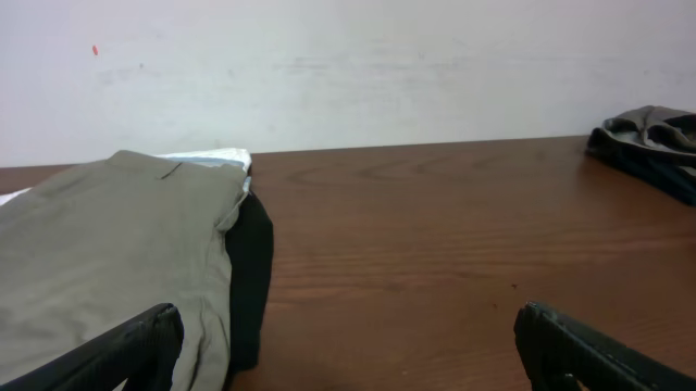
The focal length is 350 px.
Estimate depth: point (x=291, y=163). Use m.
0.570
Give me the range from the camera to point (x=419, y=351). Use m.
0.282
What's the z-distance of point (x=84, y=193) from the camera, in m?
0.423
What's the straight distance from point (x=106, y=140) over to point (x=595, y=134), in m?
0.826
